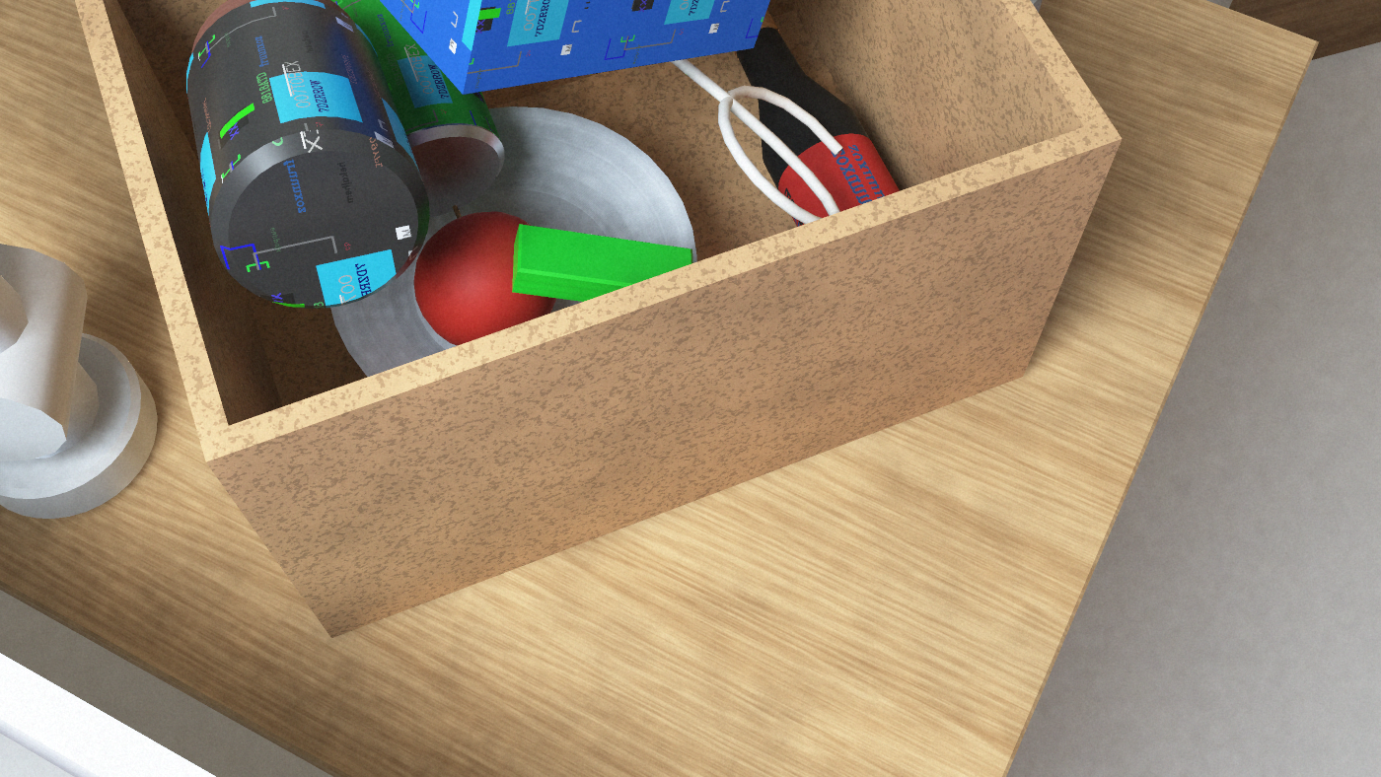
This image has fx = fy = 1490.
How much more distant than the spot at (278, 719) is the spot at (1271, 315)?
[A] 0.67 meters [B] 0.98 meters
B
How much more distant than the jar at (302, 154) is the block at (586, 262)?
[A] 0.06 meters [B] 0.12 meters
B
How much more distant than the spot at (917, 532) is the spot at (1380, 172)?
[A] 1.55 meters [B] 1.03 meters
B
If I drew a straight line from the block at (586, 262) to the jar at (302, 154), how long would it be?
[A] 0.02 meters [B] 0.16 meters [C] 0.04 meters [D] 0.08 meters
B
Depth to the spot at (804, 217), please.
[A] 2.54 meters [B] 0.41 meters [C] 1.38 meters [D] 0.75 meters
D
